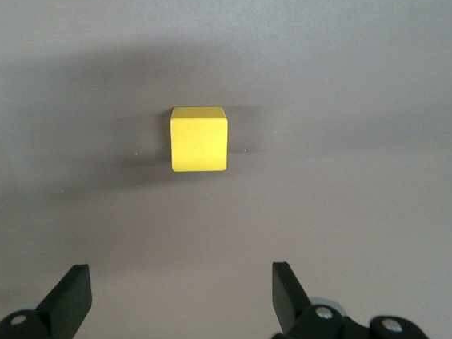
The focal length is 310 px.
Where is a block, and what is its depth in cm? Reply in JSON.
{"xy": [198, 129], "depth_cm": 26.6}
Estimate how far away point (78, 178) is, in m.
0.331
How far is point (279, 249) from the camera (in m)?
0.367
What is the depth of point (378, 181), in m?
0.339
